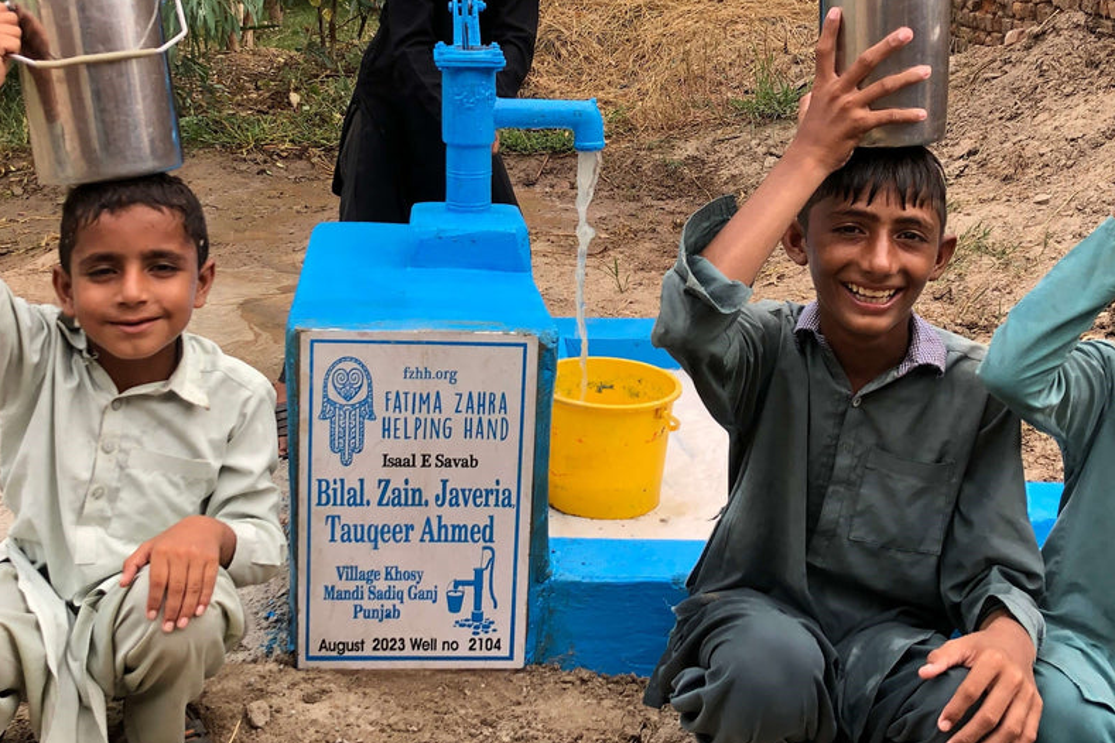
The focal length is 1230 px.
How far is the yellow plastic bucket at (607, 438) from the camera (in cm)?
231.2
